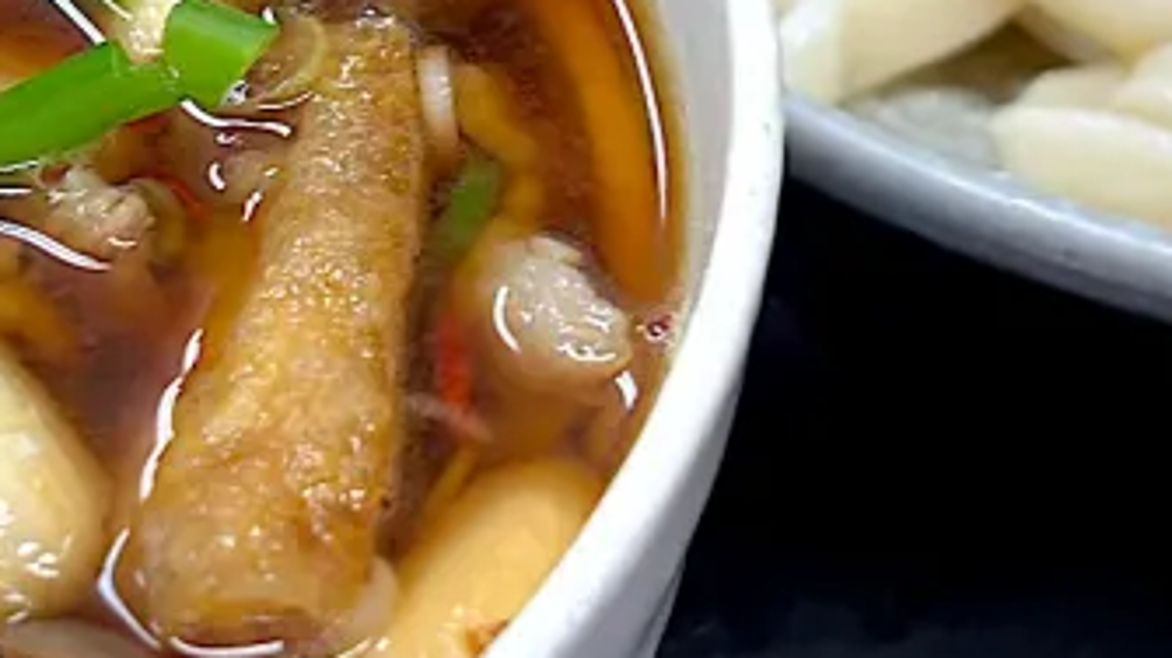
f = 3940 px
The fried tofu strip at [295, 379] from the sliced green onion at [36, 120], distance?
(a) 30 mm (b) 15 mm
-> (a) 30 mm
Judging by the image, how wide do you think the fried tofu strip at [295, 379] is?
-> 14 mm
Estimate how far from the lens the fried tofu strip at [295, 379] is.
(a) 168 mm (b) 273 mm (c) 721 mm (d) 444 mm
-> (b) 273 mm
